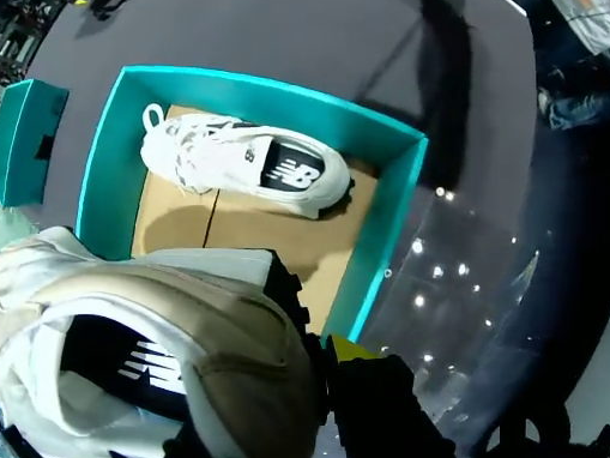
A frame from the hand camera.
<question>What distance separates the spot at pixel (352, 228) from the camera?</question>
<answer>around 0.351 m</answer>
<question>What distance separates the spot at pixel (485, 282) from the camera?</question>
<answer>around 0.352 m</answer>
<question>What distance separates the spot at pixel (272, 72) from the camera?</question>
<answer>around 0.341 m</answer>
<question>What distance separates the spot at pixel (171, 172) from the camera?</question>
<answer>around 0.289 m</answer>
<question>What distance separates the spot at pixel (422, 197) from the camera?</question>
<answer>around 0.347 m</answer>
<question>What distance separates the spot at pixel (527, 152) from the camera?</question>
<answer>around 0.325 m</answer>
